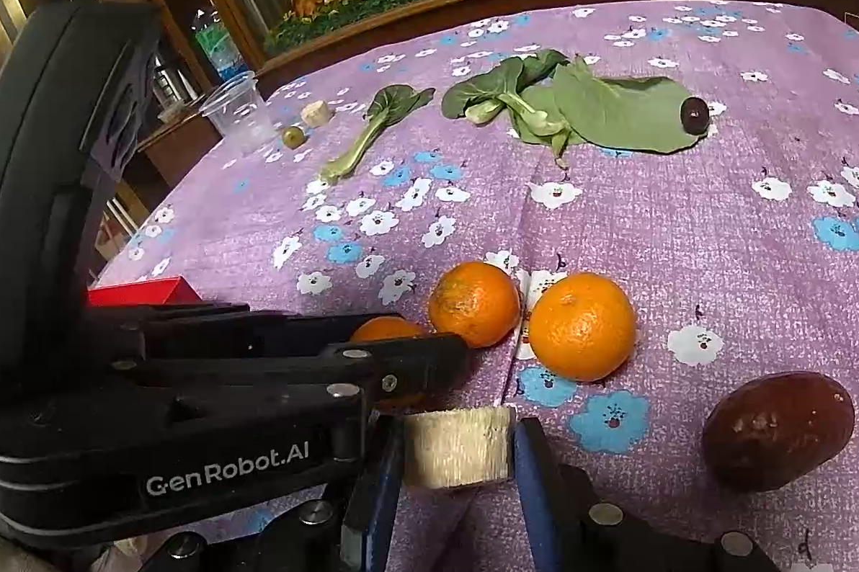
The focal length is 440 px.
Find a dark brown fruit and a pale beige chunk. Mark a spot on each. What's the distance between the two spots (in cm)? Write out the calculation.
Dark brown fruit: at (778, 430), depth ≈ 8.9 cm
Pale beige chunk: at (457, 448), depth ≈ 11.7 cm
Offset in the image plane ≈ 8.3 cm
Depth offset = 11.7 - 8.9 = 2.8 cm
Distance = sqrt(offset in the image plane^2 + depth offset^2) = sqrt(8.3^2 + 2.8^2) = 8.8 cm
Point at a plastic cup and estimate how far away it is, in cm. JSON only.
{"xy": [238, 109], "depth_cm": 41.9}
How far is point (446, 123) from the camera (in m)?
0.316
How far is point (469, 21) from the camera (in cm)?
102.8
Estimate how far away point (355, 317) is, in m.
0.165
